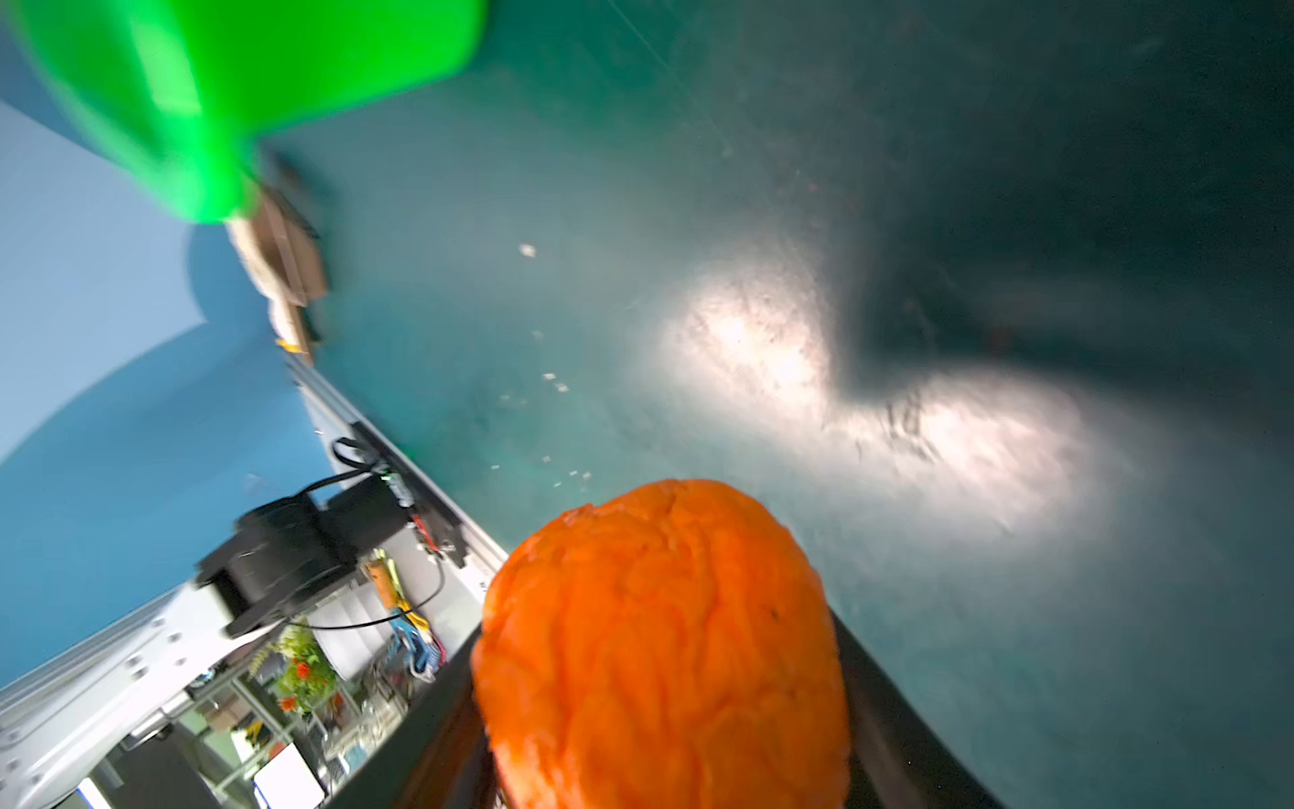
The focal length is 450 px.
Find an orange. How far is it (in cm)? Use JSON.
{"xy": [658, 661], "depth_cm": 6.6}
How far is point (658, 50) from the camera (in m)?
0.130
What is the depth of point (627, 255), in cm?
16.6
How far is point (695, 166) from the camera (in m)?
0.136
